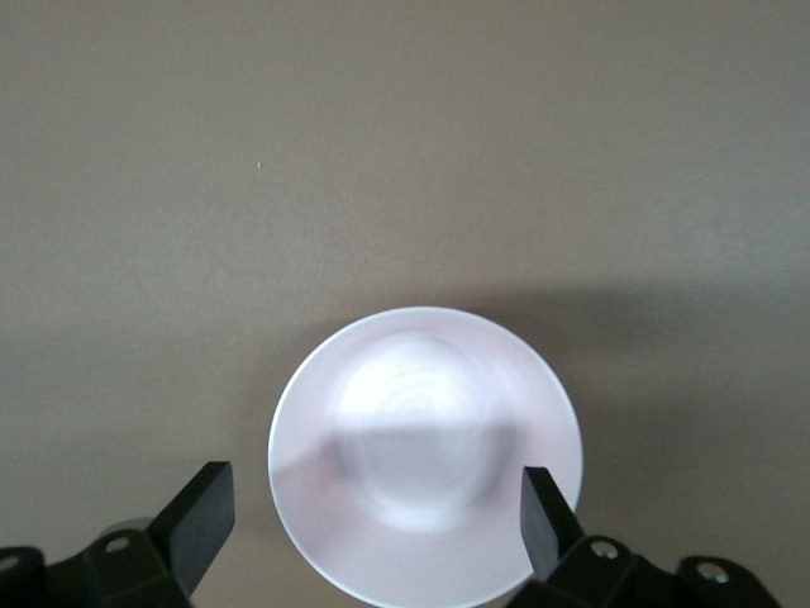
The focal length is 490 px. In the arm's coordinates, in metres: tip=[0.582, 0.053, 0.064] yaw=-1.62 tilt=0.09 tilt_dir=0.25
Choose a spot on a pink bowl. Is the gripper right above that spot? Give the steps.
Pink bowl: pixel (424, 449)
Spot straight below the gripper: (391, 442)
Offset right in the image ≈ 0.015 m
Offset up in the image ≈ -0.003 m
Image right, in the arm's axes = (cos(yaw), sin(yaw)) = (cos(-1.62), sin(-1.62)) = (-0.049, -0.999)
Image up, in the arm's axes = (-sin(yaw), cos(yaw)) = (0.999, -0.049)
Move = offset right · image right + offset up · image up = 0.015 · (-0.049, -0.999) + (-0.003) · (0.999, -0.049) = (-0.004, -0.015) m
Goal = tip + move = (0.582, 0.053) + (-0.004, -0.015) = (0.578, 0.038) m
Length of the move = √((-0.004)² + (-0.015)²) = 0.016 m
Lined up (within 0.02 m)? 0.016 < 0.02, so yes
